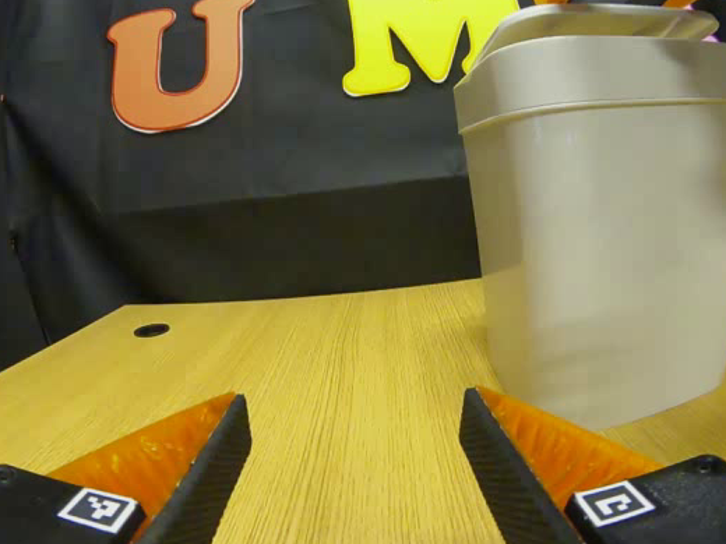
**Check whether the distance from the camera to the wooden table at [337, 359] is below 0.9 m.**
yes

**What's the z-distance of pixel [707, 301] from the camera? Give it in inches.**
8.8

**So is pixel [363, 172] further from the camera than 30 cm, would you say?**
yes

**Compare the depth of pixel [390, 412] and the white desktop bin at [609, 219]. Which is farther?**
pixel [390, 412]

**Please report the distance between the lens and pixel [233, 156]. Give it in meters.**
0.668

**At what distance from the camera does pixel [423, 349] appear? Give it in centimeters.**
46.5

